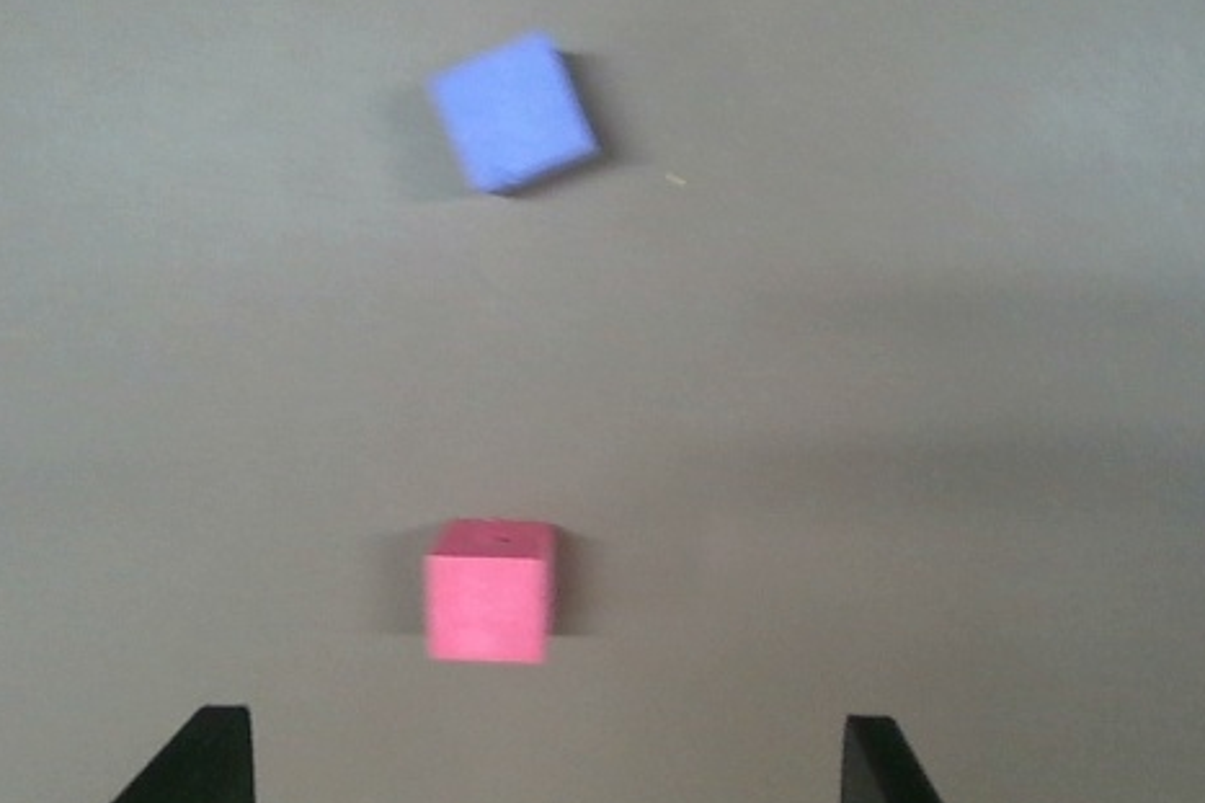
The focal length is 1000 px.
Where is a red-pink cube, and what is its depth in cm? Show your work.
Pixel: (488, 595)
Opposite edges: (491, 520), (491, 662)
Size in pixels = 662 - 520 = 142 px
Physical size ≈ 7.8 cm
Depth = focal length · physical size / size in pixels = 1000 · 7.8 / 142 = 54.9 cm
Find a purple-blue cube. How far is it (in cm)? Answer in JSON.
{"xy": [514, 114], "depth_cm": 47.9}
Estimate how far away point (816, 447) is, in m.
0.566
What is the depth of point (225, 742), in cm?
14.0
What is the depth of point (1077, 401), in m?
0.557
